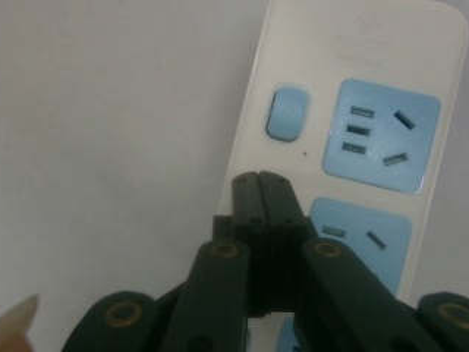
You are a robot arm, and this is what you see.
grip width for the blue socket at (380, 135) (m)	0.034
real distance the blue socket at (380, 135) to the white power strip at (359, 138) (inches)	0.3
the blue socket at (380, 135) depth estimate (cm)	10.9
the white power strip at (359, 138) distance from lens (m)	0.109
